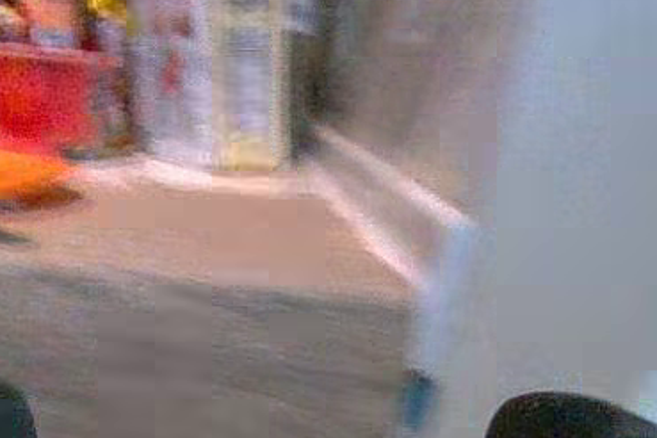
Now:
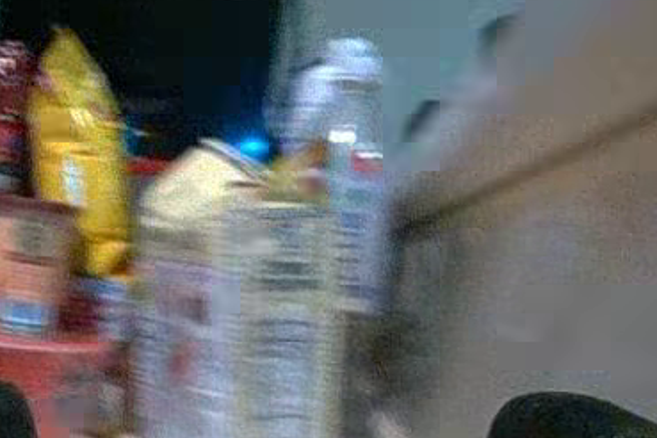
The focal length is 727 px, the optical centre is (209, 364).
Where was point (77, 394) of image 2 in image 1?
[102, 101]
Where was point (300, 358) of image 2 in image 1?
[260, 60]
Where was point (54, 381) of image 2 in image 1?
[86, 87]
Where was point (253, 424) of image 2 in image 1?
[228, 110]
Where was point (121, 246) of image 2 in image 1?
out of view
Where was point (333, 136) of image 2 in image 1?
out of view
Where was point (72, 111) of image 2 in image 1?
out of view
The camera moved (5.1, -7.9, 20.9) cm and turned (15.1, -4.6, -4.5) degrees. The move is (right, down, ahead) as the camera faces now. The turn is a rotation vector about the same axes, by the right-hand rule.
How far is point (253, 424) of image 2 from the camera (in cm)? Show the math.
Match in image 1: (228, 110)
Lens distortion: small
Without the rotation = (228, 110) rotated by (-15.1, 4.6, 4.5) degrees = (296, 315)
Shift in y = 315 − 424 = -109 px
Pixels from centre = 315 − 364 = -49 px
Depth = (focal length × move down − pixels from centre × move ahead) / shift = (727 × (-7.9) − (-49) × 20.9) / (-109) = (-5743.3 − (-1024.1)) / (-109) = -4719.2 / (-109) = 43.3 cm
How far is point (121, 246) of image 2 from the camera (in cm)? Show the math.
Match in image 1: out of view, so can't triangulate
Estimated depth ≈ 54.5 cm
